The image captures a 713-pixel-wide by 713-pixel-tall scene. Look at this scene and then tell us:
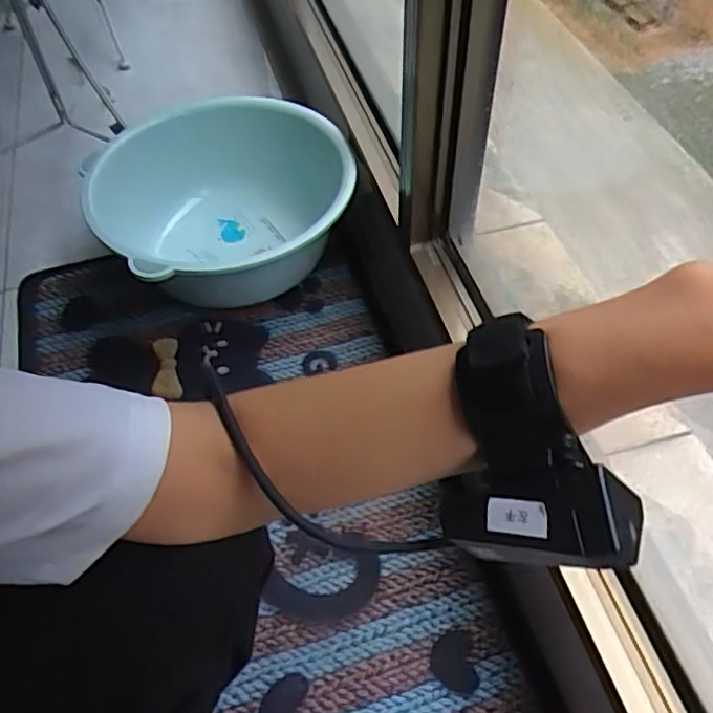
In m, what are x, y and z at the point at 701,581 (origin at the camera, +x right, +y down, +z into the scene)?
(0.270, 0.176, 0.512)

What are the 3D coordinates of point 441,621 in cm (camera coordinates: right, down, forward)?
(8.4, 26.0, 64.4)

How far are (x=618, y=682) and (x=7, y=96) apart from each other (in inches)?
52.92

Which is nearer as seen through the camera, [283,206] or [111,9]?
[283,206]

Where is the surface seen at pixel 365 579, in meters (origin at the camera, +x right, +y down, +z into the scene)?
(0.009, 0.228, 0.670)

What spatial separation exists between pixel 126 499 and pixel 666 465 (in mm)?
474

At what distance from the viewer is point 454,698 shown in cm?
60.1

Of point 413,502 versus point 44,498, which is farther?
point 413,502

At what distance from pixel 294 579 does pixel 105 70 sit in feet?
3.584

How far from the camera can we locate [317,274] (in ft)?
3.046

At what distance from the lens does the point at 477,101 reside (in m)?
0.701

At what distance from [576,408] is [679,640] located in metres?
0.336

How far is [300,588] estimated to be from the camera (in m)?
0.668

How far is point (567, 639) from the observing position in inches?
24.23

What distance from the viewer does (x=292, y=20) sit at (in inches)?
49.23

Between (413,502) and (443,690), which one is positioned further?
(413,502)

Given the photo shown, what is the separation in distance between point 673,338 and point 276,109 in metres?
0.846

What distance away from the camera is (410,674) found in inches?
24.22

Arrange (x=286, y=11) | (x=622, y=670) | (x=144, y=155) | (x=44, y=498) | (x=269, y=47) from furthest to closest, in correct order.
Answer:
(x=269, y=47) > (x=286, y=11) > (x=144, y=155) > (x=622, y=670) > (x=44, y=498)

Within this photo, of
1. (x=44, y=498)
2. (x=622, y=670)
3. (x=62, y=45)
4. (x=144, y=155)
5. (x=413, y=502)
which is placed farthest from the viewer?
(x=62, y=45)

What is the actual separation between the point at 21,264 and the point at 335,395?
2.791 ft

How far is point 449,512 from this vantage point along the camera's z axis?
2.343 feet

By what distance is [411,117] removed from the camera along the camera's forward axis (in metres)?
0.905
